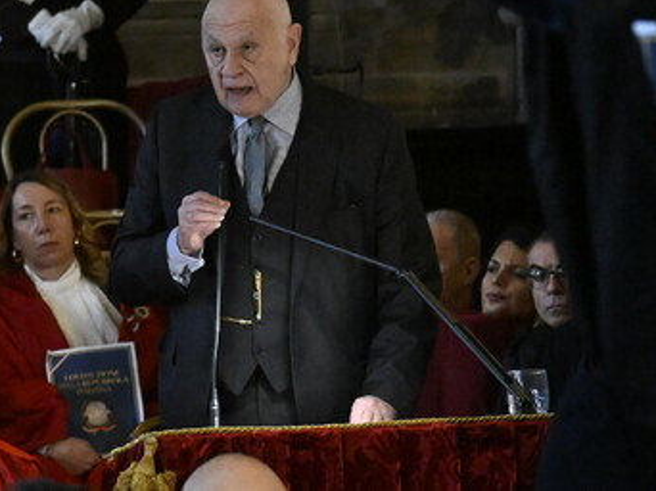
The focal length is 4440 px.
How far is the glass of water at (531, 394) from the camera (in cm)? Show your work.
Edges: (528, 368), (528, 412)
Real span ≈ 10.7 cm
Span in pixels = 412 - 368 = 44 px
Depth = focal length × real span / span in pixels = 4440 × 10.7 / 44 = 1079.7 cm
